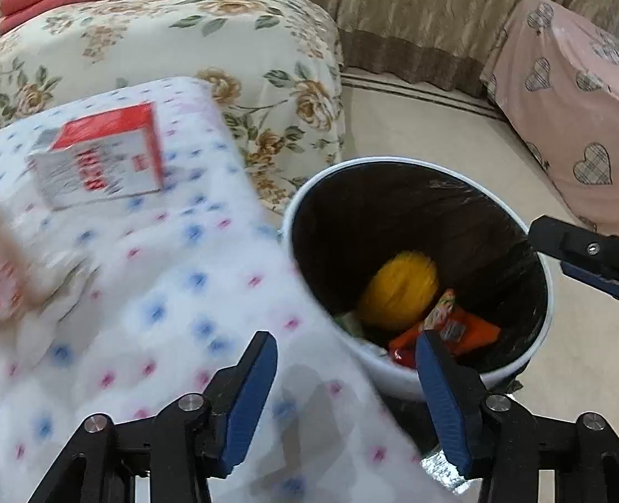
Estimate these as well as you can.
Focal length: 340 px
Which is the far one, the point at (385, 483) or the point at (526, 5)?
The point at (526, 5), it's more distant.
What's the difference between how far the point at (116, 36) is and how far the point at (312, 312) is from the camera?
It's 19.2in farther away.
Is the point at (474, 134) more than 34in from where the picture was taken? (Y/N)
Y
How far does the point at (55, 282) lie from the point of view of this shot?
Looks like 4.8in.
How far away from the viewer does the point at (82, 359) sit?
4.8in, roughly.
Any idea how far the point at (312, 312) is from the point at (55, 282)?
approx 4.8in
